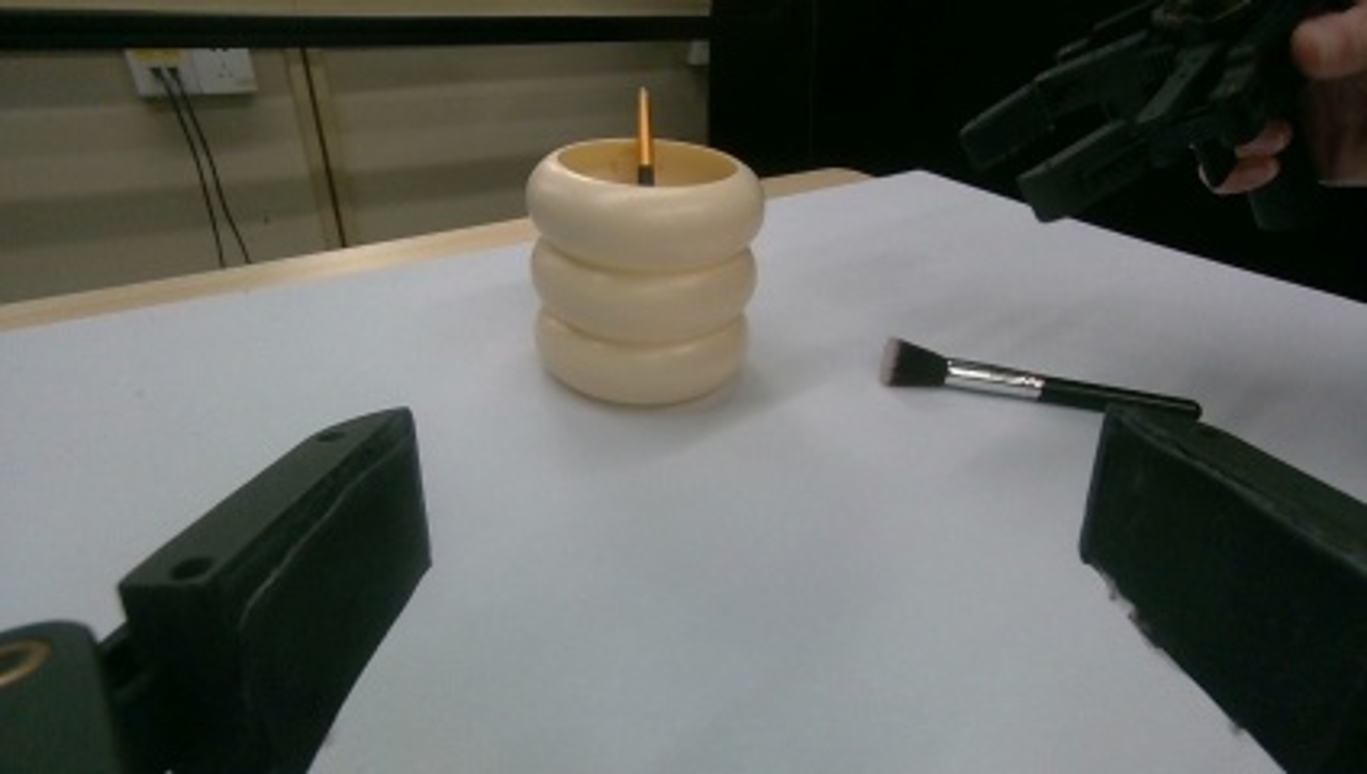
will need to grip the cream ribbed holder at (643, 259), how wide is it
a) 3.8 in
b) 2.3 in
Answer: a)
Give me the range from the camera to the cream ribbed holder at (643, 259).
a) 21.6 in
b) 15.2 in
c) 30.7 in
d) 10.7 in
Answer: d)
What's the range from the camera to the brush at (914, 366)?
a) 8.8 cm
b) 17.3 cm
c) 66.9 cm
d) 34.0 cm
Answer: d)
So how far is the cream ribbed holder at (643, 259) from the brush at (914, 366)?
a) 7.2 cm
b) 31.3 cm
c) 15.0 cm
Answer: c)
